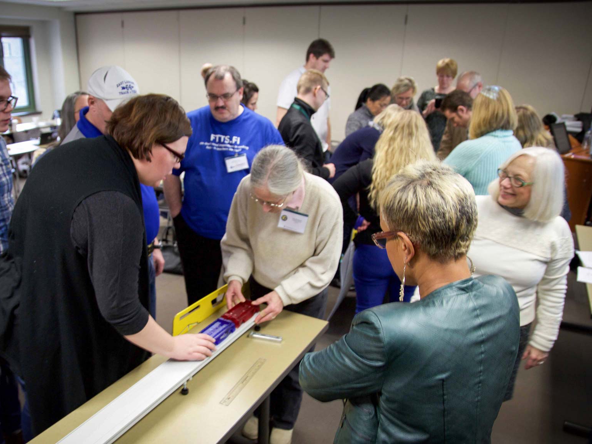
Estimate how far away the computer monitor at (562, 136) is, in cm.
455.5
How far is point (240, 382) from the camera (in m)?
1.382
